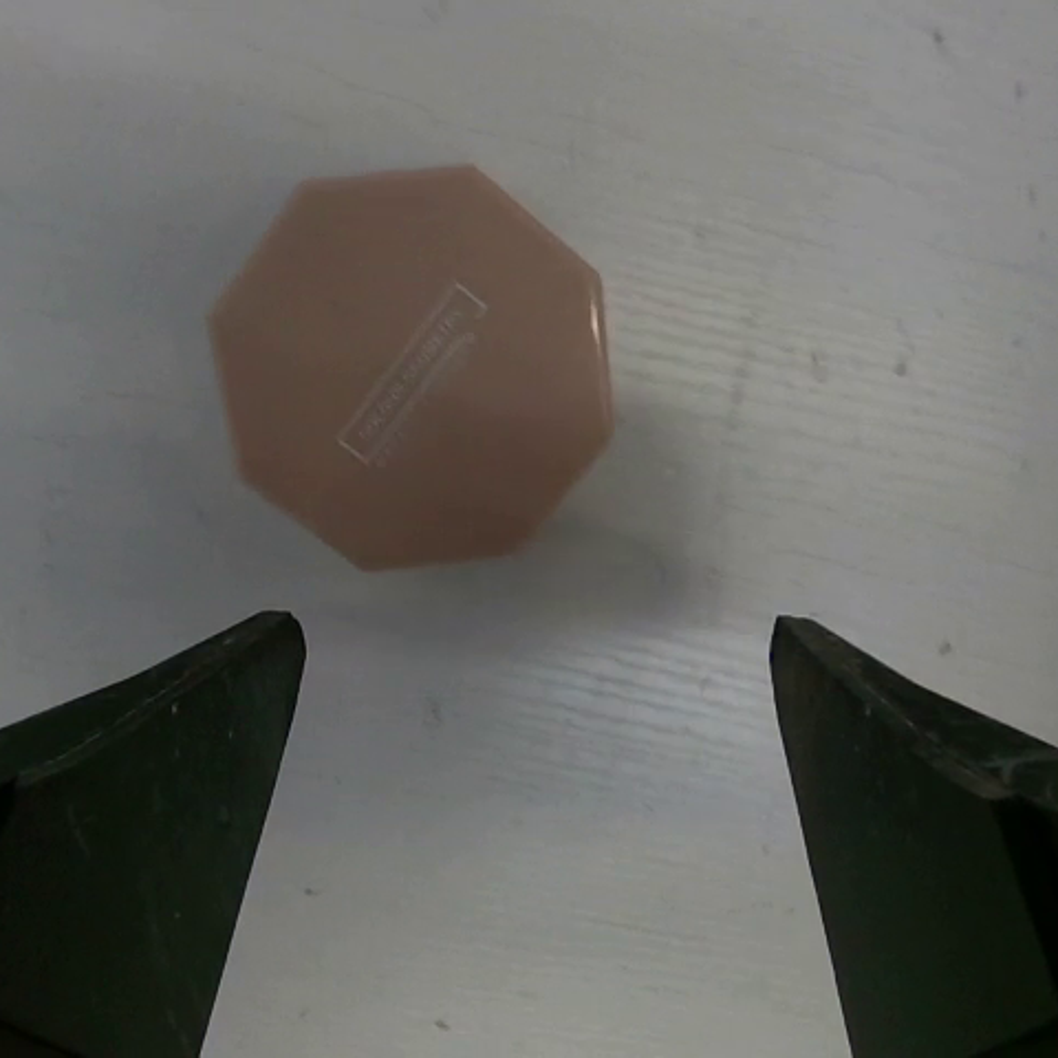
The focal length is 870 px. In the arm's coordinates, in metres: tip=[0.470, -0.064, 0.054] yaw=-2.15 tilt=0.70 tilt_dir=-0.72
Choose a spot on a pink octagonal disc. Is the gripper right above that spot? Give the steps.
Pink octagonal disc: pixel (413, 364)
Spot straight below the gripper: (521, 590)
Error right in the picture ≈ -0.018 m
Error up in the picture ≈ 0.046 m
Picture right, in the arm's axes = (cos(yaw), sin(yaw)) = (cos(-2.15), sin(-2.15)) = (-0.547, -0.837)
Picture up, in the arm's axes = (-sin(yaw), cos(yaw)) = (0.837, -0.547)
Move = error right * picture right + error up * picture up = -0.018 * (-0.547, -0.837) + 0.046 * (0.837, -0.547) = (0.048, -0.010) m
New position = tip + move = (0.470, -0.064) + (0.048, -0.010) = (0.518, -0.074) m
Distance to move = sqrt(0.048^2 + (-0.010)^2) = 0.049 m
Lined up (within 0.02 m)? 0.049 >= 0.02, so no
